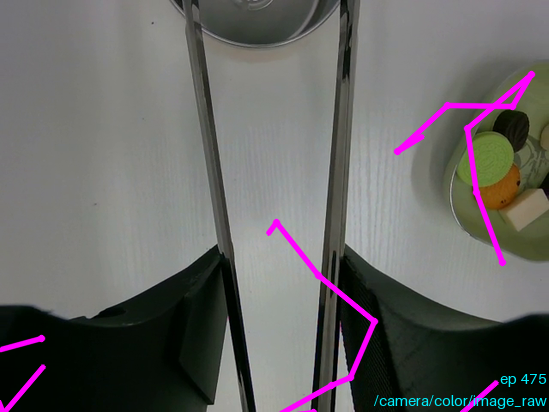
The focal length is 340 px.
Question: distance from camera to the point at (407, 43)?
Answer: 25.6 centimeters

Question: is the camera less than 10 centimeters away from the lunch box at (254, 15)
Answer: no

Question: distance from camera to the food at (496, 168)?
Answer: 26.7 centimeters

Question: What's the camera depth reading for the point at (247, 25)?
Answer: 24.0 centimeters

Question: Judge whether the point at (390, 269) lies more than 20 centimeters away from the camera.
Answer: yes

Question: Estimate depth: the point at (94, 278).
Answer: 27.4 centimeters

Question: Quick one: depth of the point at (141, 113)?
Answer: 24.8 centimeters

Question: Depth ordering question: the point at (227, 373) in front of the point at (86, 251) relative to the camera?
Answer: no

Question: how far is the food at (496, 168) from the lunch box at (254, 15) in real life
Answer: 22.2 centimeters

